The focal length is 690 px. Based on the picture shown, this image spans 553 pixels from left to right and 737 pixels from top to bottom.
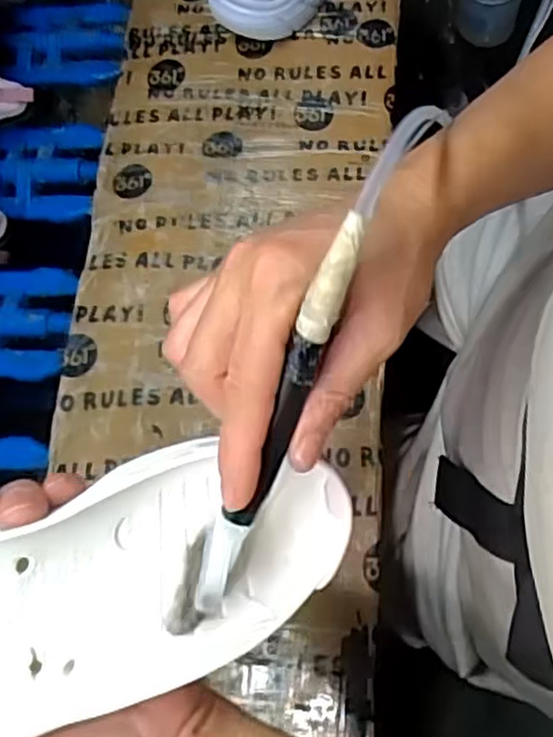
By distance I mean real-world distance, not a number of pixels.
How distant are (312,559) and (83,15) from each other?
58.3 centimetres

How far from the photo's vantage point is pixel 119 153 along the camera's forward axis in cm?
59.1

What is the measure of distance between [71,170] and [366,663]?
0.47 m

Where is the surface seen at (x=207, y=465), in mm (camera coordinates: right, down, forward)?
(-28, 38, 323)

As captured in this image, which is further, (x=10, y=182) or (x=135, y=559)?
(x=10, y=182)

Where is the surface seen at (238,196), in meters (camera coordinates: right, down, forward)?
(-0.031, -0.145, 0.561)

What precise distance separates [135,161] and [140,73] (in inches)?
3.48

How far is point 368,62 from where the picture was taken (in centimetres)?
56.0

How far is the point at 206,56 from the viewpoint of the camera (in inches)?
23.27

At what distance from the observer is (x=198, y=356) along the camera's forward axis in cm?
27.9

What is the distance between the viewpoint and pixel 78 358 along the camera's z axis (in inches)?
22.22

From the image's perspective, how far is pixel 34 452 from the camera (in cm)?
59.6

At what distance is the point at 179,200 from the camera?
0.57 metres

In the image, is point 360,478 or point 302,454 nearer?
point 302,454

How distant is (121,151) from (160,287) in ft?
0.43

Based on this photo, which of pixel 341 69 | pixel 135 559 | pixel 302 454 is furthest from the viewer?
pixel 341 69

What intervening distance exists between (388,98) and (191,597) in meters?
0.42

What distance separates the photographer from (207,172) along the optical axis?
56.8 centimetres

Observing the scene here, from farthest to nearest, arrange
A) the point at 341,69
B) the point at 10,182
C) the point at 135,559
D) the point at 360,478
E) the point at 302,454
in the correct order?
the point at 10,182, the point at 341,69, the point at 360,478, the point at 135,559, the point at 302,454

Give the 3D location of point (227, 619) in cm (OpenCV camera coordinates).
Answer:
(-1.8, 10.3, 33.0)

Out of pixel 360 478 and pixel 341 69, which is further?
pixel 341 69

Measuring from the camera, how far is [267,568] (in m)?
0.34

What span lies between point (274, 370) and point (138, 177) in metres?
0.38
